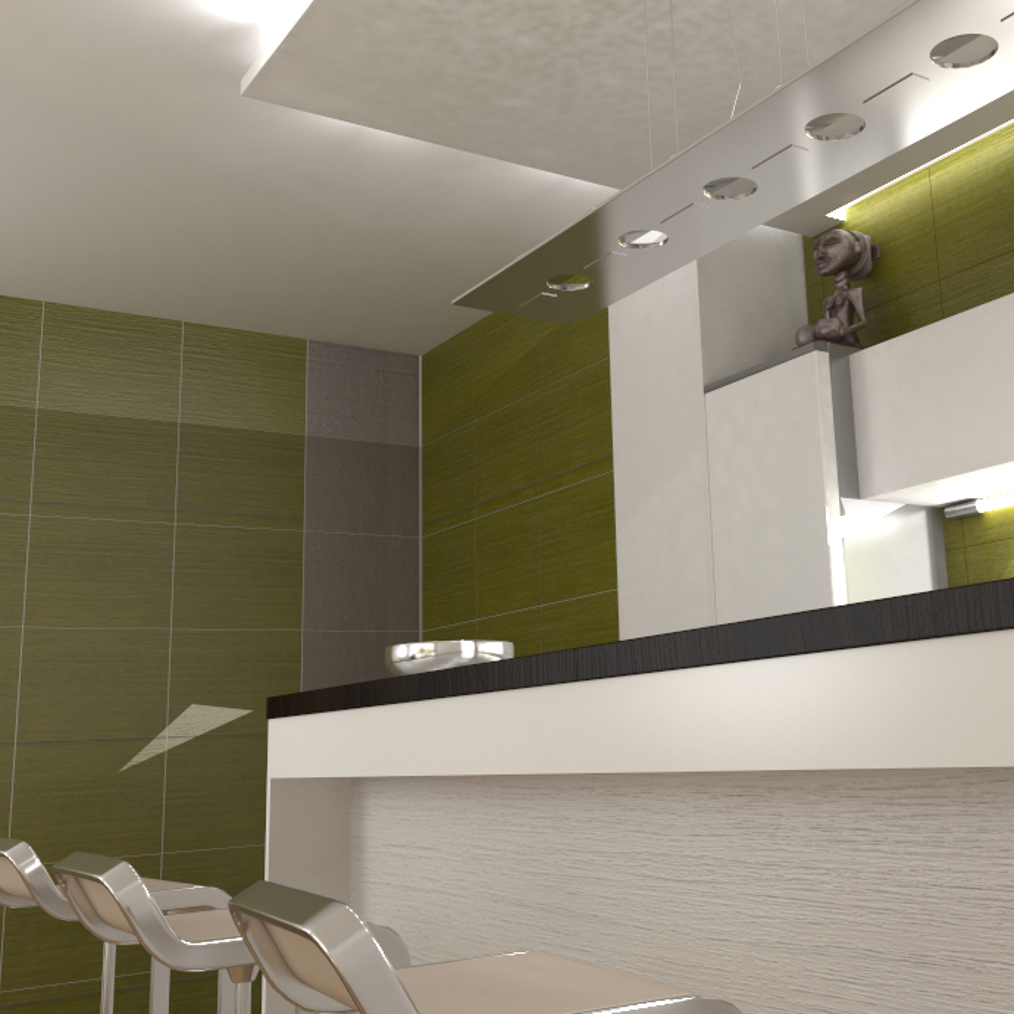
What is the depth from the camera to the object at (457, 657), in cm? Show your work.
Edges: (385, 662), (514, 645)
Physical size parallel to the image plane ≈ 31.7 cm
Size in pixels = √((514 − 385)² + (662 − 645)²) = 130 px
Focal length ≈ 1300 px
Depth = focal length × physical size / size in pixels = 1300 × 31.7 / 130 = 317.0 cm
